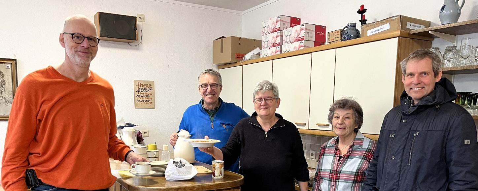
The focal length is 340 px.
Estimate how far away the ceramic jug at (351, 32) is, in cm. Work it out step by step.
Endpoints: (341, 32), (360, 32)
True span ≈ 14.5 cm
Apparent span = 360 - 341 = 19 px
Distance from the camera = focal length · true span / apparent span = 340 · 14.5 / 19 = 259.5 cm
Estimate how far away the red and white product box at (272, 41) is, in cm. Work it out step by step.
Endpoints: (261, 42), (282, 37)
True span ≈ 21.5 cm
Apparent span = √((282 - 261)² + (42 - 37)²) = 22 px
Distance from the camera = focal length · true span / apparent span = 340 · 21.5 / 22 = 332.3 cm
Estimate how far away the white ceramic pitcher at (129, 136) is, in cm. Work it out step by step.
Endpoints: (129, 126), (129, 146)
True span ≈ 17.3 cm
Apparent span = 146 - 126 = 20 px
Distance from the camera = focal length · true span / apparent span = 340 · 17.3 / 20 = 294.1 cm
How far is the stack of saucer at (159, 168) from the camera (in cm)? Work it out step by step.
Endpoints: (150, 162), (168, 162)
True span ≈ 10.8 cm
Apparent span = 168 - 150 = 18 px
Distance from the camera = focal length · true span / apparent span = 340 · 10.8 / 18 = 204.0 cm
